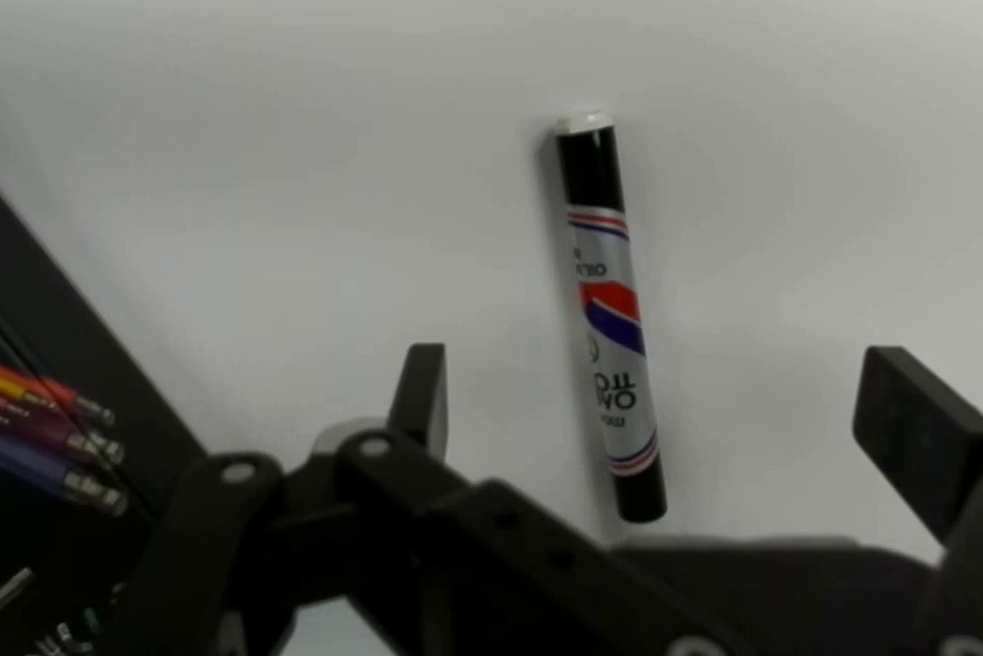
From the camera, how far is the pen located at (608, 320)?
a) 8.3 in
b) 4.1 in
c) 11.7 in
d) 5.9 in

a

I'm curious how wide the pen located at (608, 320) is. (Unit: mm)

15 mm.

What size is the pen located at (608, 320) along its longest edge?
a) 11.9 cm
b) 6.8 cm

a

